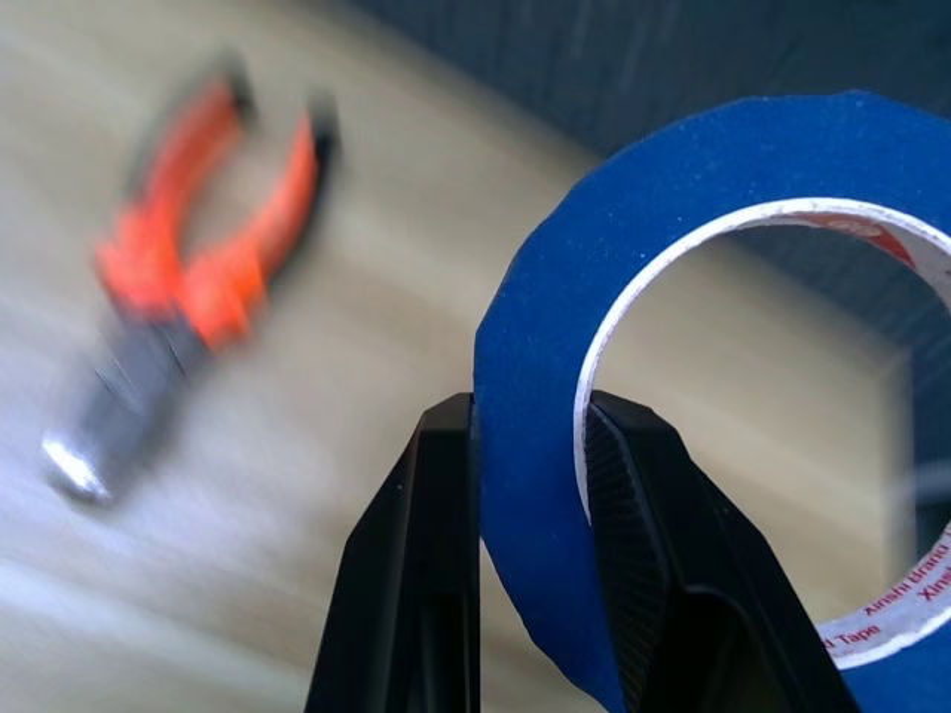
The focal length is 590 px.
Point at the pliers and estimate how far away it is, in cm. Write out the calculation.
Location: (183, 312)
Edge pixels: (98, 251), (250, 319)
Size in the image = sqrt((250 - 98)^2 + (319 - 251)^2) = 167 px
Real size ≈ 5.3 cm
Distance = focal length * real size / size in the image = 590 * 5.3 / 167 = 18.7 cm
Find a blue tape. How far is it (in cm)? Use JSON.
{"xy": [748, 162], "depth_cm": 10.0}
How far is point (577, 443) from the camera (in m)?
0.09
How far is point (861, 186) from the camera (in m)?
0.10
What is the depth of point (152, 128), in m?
0.21
